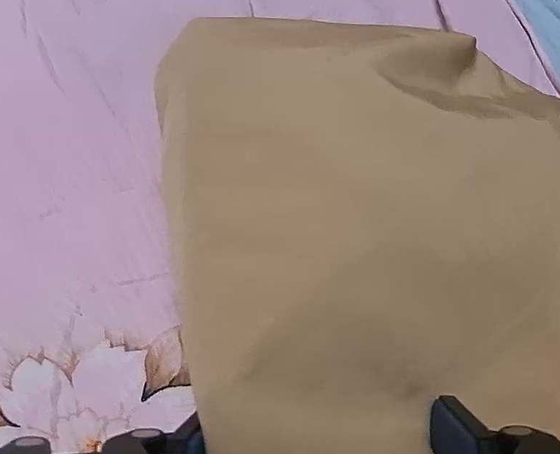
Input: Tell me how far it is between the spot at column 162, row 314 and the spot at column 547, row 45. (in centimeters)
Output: 37.7
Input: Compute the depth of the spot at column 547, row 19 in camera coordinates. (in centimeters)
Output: 42.6
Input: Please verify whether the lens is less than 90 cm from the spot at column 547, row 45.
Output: yep
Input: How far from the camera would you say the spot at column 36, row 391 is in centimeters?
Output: 19.6
